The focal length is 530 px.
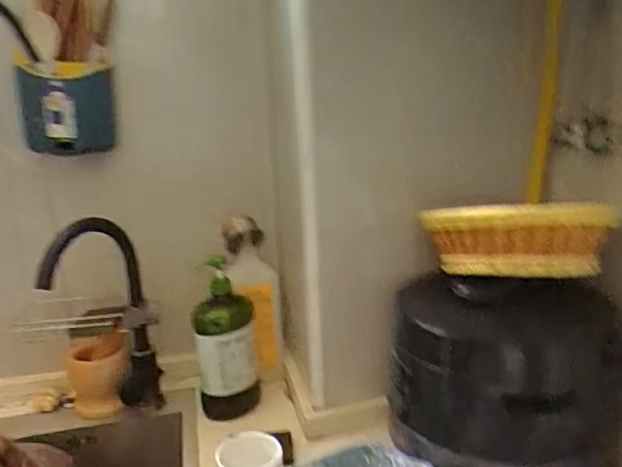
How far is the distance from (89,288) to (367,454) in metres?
0.546

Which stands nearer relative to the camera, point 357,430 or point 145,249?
point 357,430

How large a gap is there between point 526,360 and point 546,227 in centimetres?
15.6

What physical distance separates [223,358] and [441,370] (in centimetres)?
38.4

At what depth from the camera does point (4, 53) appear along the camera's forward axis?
788 mm

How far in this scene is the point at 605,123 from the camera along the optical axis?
728 mm

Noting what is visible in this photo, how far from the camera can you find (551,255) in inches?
24.92

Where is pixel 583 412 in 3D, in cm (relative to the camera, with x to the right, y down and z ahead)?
(31.2, 20.5, 60.1)

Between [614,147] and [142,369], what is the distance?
2.689 ft

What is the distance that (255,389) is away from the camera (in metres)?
0.866

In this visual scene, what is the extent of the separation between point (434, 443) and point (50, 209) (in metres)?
0.723

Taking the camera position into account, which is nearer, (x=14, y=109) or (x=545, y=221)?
(x=545, y=221)

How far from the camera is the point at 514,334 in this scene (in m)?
0.604

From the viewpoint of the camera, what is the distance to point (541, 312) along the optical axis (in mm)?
604

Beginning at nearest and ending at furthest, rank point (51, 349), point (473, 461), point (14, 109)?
point (473, 461) < point (14, 109) < point (51, 349)

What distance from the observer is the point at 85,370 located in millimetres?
900

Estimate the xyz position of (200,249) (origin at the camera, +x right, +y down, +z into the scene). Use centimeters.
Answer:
(-25.4, 3.7, 120.8)

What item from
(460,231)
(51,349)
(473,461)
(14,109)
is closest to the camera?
(473,461)

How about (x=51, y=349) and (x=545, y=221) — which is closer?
(x=545, y=221)

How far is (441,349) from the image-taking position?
625mm

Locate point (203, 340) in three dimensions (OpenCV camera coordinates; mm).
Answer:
(-176, 175, 858)

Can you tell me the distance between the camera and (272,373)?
103.0 cm

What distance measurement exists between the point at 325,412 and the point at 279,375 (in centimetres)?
20.3
